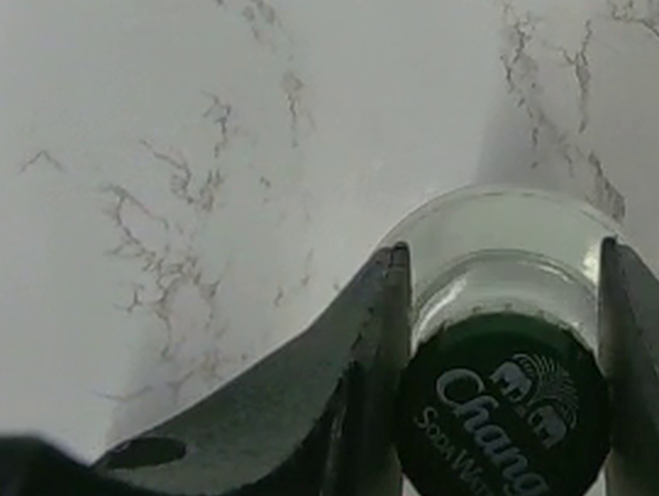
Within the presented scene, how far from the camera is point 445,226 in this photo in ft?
0.542

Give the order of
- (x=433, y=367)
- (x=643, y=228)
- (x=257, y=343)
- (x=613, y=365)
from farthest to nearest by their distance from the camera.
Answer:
(x=257, y=343), (x=643, y=228), (x=433, y=367), (x=613, y=365)

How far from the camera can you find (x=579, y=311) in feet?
0.419

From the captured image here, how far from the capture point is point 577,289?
13.5 centimetres

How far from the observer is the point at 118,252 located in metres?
0.359

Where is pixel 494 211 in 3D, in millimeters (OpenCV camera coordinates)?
(29, -6, 167)

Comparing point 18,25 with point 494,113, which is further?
point 18,25

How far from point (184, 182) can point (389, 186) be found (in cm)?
7.3

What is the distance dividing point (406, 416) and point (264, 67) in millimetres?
252

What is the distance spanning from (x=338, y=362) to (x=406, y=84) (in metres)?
0.241

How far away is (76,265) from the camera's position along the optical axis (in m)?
0.363

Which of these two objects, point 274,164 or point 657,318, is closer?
point 657,318

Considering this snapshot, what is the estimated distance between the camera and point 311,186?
1.117ft

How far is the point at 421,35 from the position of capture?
327 mm

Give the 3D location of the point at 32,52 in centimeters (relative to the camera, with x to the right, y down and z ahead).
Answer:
(-10.4, -7.0, 36.0)

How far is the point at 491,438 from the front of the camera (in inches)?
4.59

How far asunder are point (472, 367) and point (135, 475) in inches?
2.12
